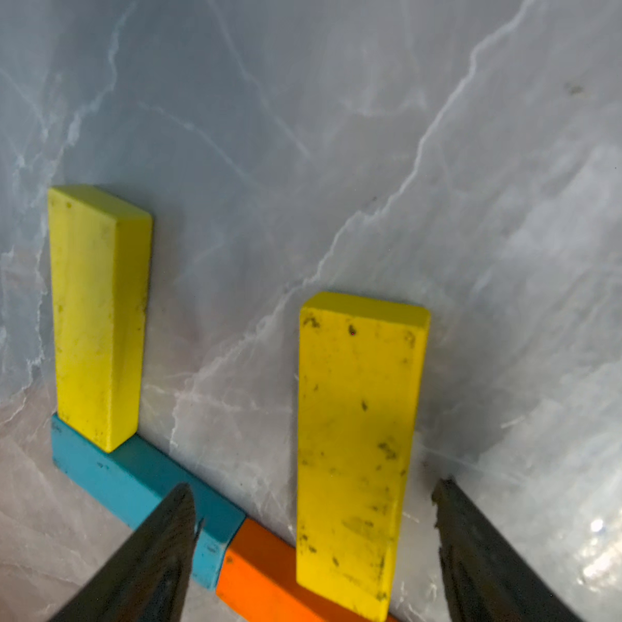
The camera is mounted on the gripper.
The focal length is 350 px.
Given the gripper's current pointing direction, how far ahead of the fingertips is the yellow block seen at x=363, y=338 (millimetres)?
6 mm.
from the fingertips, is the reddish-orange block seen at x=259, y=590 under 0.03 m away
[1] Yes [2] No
2
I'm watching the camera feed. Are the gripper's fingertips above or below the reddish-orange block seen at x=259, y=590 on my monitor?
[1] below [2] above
2
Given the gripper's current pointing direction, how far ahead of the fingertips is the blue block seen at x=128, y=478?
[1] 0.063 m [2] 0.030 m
2
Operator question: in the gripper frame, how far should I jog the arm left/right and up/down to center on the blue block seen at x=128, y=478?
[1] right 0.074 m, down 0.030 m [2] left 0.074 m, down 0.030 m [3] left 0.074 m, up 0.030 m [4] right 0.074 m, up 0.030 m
2
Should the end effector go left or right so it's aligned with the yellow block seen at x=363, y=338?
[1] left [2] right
2
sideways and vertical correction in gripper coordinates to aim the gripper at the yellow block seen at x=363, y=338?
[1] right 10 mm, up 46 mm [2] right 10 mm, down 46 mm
1
